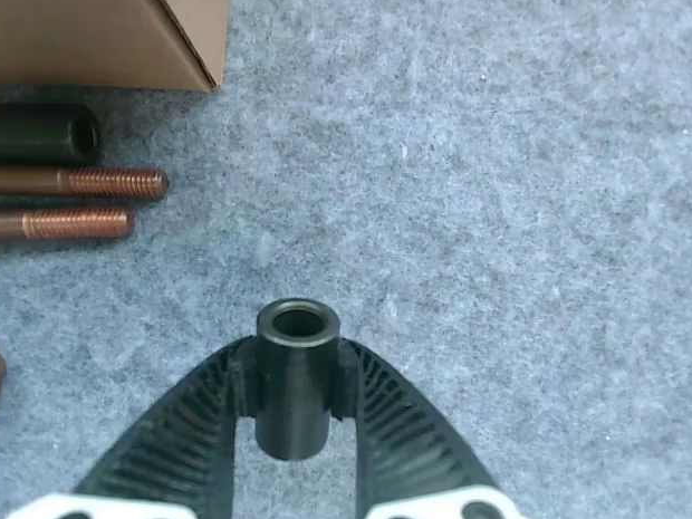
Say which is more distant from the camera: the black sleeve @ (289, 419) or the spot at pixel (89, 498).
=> The black sleeve @ (289, 419) is farther.
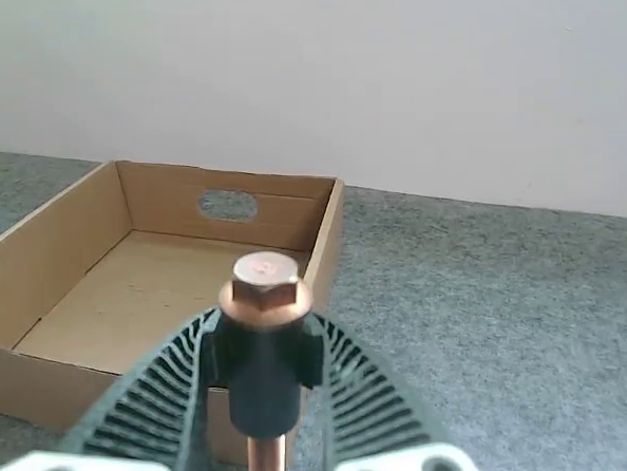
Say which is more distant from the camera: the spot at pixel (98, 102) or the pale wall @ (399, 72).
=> The spot at pixel (98, 102) is farther.
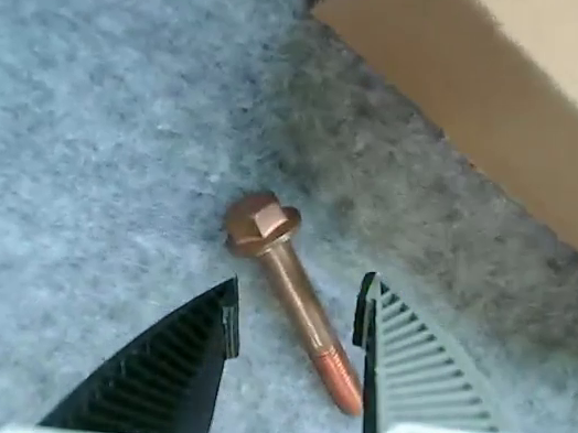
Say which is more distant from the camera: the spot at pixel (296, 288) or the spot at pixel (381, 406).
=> The spot at pixel (296, 288) is farther.
